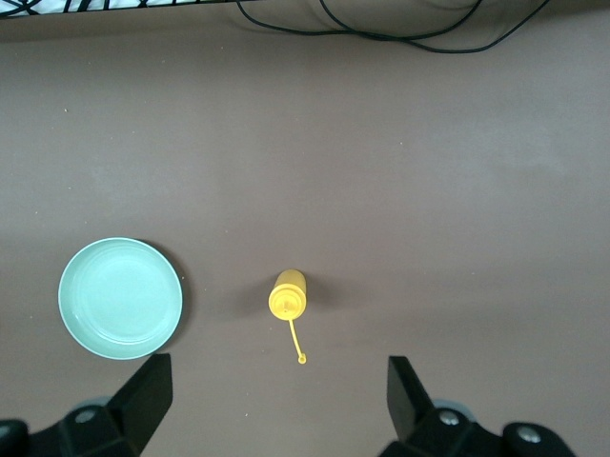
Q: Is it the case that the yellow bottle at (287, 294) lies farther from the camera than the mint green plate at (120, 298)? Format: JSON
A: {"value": false}
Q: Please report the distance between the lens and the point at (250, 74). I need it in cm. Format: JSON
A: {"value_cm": 59.1}
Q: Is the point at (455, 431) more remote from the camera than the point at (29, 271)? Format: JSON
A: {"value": false}
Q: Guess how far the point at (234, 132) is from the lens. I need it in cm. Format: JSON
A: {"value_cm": 59.6}
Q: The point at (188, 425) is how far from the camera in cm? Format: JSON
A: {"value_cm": 62.4}
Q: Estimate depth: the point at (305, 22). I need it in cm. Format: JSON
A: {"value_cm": 58.6}
